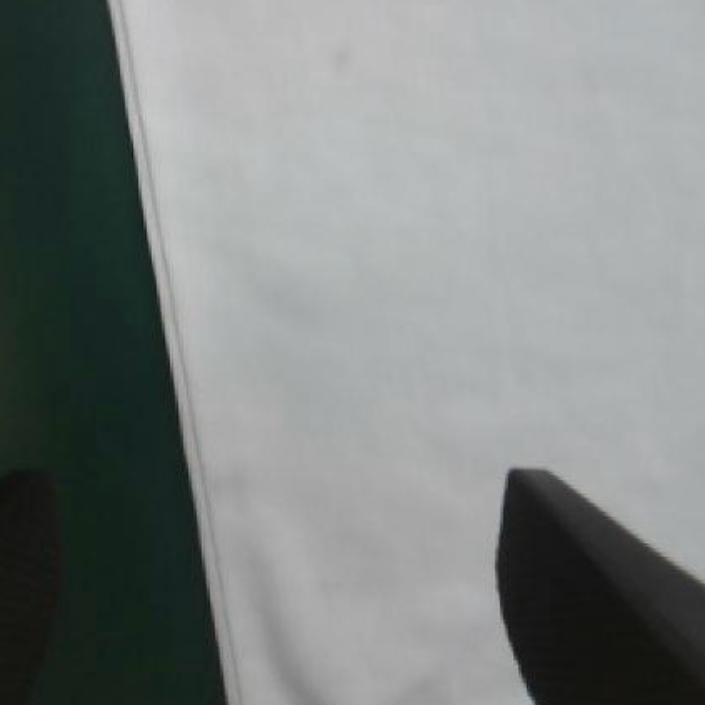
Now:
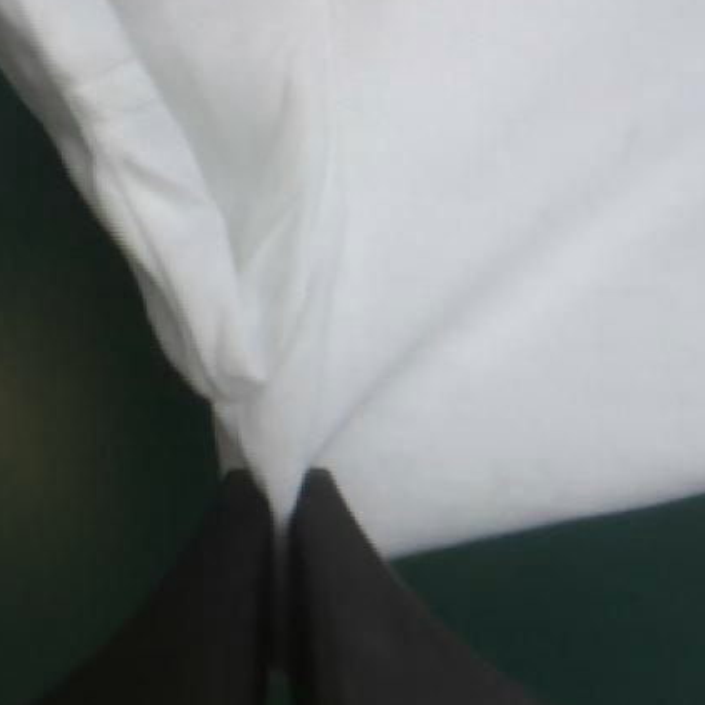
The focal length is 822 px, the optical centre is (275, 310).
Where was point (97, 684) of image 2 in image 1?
on the gripper
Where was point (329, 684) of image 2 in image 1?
on the gripper
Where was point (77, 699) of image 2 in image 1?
on the gripper
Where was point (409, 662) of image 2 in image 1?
on the gripper
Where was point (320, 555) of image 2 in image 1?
on the gripper
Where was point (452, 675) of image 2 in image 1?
on the gripper
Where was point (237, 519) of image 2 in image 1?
on the gripper
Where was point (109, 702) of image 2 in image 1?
on the gripper
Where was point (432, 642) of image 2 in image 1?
on the gripper
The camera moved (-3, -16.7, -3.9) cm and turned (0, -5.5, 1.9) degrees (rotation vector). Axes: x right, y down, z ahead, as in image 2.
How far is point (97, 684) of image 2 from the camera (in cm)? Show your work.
In image 1: it moves with the camera, so can't triangulate
Depth by eye ≈ 6.7 cm
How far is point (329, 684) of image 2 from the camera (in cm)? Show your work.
In image 1: it moves with the camera, so can't triangulate
Depth by eye ≈ 6.8 cm
